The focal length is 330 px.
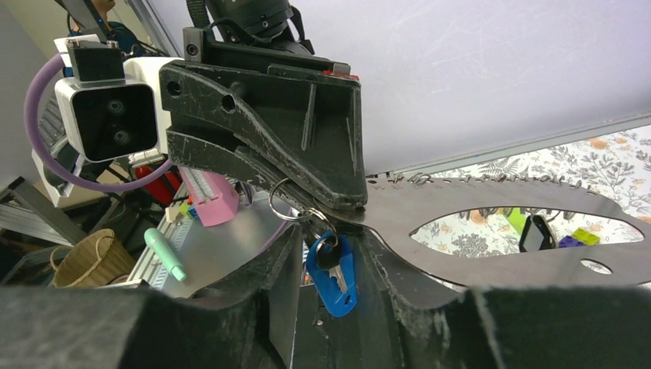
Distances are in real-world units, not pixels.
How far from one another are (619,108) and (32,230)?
9.111ft

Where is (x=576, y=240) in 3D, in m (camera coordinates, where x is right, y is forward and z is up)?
(0.396, 0.525, -0.083)

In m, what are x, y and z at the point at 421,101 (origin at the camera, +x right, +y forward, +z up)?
(0.215, 0.765, 0.199)

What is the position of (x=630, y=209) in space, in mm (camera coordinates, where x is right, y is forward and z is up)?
(502, 546, -35)

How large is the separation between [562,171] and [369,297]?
723mm

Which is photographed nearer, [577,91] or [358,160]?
[358,160]

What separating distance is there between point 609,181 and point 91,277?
2.174 meters

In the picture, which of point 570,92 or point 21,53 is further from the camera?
point 21,53

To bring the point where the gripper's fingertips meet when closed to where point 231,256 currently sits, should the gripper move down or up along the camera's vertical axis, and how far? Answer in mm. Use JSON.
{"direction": "down", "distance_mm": 137}

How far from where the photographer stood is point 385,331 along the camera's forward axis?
0.065 m

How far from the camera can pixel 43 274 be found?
2094mm

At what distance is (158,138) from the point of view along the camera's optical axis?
0.664 ft

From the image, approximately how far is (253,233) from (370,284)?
74.1cm

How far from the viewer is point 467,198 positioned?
14.2 centimetres

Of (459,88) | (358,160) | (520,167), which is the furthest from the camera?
(459,88)

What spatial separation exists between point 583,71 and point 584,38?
7.1 centimetres

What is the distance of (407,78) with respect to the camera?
731 millimetres

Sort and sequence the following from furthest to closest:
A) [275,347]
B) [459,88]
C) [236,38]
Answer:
[459,88], [236,38], [275,347]

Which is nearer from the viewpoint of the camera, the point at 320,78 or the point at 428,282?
the point at 428,282

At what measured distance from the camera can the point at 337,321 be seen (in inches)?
21.78

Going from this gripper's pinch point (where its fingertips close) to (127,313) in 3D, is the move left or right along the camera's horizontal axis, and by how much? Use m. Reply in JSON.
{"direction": "left", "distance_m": 0.019}

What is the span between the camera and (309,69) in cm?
18.4

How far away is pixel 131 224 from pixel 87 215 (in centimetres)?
30.5

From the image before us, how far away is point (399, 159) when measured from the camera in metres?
0.870

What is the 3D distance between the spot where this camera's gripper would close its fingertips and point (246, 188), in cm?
78.2

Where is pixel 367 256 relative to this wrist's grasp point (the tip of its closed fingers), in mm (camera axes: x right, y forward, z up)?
(13, -45, -3)

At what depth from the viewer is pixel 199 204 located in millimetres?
843
